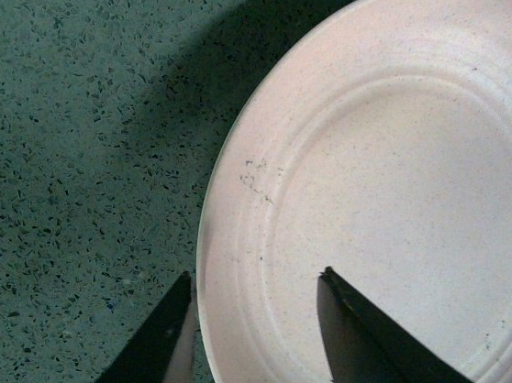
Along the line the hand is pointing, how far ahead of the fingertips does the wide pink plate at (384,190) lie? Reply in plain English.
Along the gripper's pointing direction, the wide pink plate at (384,190) lies ahead of the fingertips by 0.073 m.
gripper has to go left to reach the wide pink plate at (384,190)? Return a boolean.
false
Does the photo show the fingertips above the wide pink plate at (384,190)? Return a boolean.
False.
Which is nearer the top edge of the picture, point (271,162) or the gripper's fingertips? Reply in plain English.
Point (271,162) is closer to the top edge than the gripper's fingertips.
